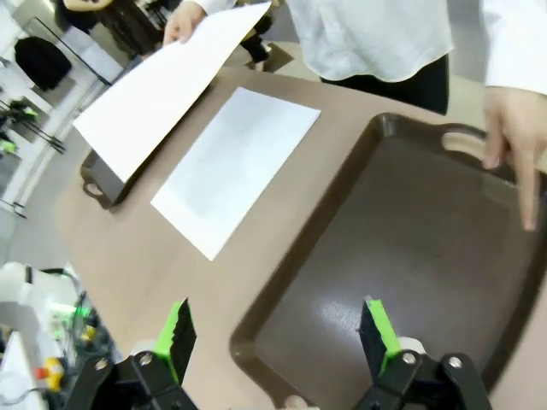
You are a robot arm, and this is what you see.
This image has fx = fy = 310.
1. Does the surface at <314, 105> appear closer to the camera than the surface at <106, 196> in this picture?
Yes.
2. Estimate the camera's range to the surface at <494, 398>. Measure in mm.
225
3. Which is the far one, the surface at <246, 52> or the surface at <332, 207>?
surface at <246, 52>
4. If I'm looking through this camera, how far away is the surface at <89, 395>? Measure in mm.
67
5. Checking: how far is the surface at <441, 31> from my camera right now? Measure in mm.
430
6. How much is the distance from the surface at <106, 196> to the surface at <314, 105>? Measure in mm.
507
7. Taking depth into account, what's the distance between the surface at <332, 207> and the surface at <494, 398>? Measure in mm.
311
